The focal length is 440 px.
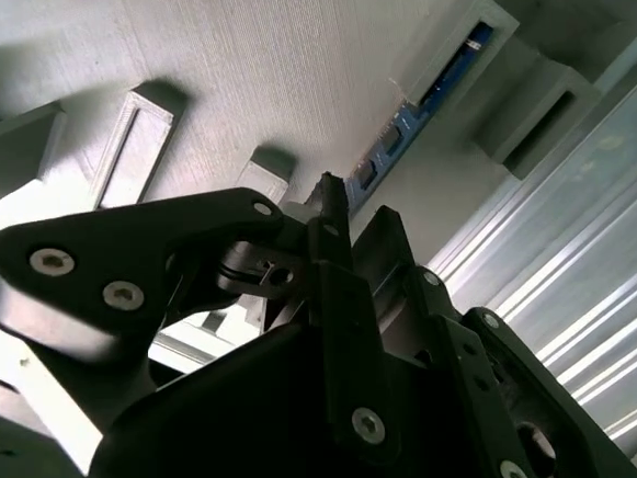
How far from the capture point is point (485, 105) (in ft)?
0.518

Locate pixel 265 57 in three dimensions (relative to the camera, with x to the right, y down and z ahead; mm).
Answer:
(-18, -64, 153)

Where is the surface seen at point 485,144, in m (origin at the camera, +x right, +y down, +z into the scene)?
(0.059, -0.034, 0.153)

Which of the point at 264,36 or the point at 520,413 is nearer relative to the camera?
the point at 520,413

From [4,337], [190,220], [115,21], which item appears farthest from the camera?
[115,21]

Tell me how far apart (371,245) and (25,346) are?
0.339 feet

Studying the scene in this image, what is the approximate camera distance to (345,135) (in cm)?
16.6

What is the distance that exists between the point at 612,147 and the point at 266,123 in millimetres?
137

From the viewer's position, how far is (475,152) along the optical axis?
0.168 m

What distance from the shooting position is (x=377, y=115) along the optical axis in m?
0.162

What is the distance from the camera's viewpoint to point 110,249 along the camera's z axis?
0.080 metres

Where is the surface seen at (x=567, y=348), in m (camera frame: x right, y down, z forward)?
(0.131, 0.057, 0.225)

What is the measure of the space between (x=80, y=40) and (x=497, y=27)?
0.451ft

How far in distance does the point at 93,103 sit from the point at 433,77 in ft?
0.404

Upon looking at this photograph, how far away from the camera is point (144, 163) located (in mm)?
165

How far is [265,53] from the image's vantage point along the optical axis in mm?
152

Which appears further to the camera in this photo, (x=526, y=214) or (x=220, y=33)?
(x=526, y=214)

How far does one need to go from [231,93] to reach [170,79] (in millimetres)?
22

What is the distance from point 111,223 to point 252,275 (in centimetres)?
4.0

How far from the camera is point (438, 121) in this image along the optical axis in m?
0.162

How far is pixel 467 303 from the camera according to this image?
211 mm

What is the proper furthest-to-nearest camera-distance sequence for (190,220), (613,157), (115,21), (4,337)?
(613,157) > (115,21) > (190,220) > (4,337)

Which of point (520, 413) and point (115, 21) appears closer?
point (520, 413)
